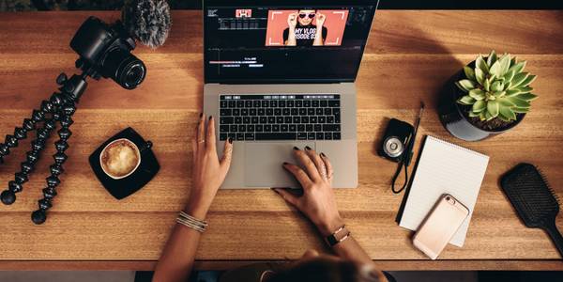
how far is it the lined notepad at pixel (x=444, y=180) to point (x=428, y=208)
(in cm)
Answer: Around 7.1 centimetres.
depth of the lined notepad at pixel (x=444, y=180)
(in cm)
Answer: Around 121.5 centimetres.
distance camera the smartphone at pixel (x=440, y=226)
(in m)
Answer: Around 1.175 metres.
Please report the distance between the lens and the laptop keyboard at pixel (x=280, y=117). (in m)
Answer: Around 1.217 metres.
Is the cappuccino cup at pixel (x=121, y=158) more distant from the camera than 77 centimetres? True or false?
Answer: True.
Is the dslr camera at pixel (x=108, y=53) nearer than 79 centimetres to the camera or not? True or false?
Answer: False.
